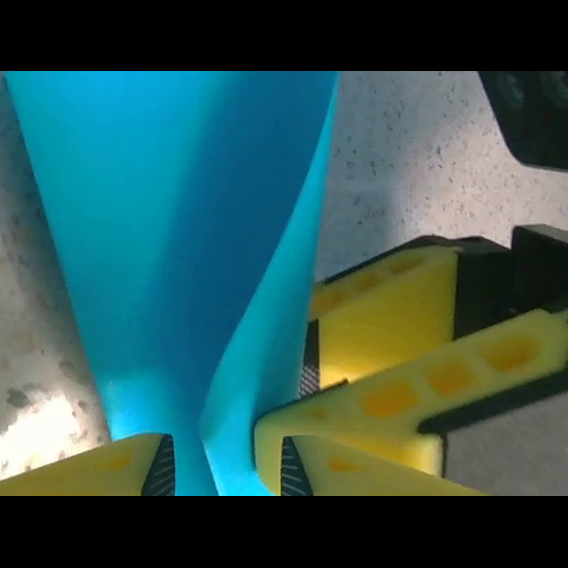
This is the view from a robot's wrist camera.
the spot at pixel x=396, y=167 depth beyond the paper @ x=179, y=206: 91 millimetres.
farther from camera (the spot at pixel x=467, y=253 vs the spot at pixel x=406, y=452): The spot at pixel x=467, y=253.
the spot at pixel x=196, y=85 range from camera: 107 millimetres.
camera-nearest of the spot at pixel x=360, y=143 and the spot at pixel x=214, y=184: The spot at pixel x=214, y=184.
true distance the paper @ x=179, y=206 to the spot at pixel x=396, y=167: 113 millimetres.
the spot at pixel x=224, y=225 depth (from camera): 115 millimetres.
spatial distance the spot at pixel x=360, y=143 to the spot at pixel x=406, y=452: 112 millimetres.
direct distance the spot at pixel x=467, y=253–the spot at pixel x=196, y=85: 85 millimetres.
